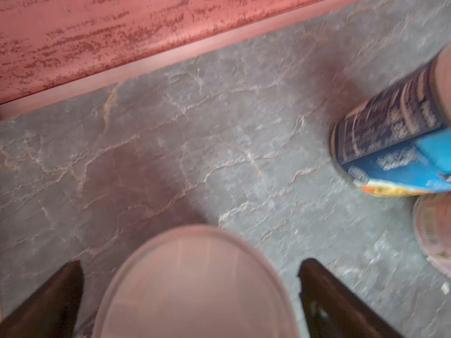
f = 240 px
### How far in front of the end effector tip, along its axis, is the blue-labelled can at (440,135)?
About 2.4 in along the axis.

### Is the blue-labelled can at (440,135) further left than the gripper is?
no

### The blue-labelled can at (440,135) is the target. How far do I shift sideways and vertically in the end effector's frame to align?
It's 5.7 in right and 1.1 in up in the gripper's frame.

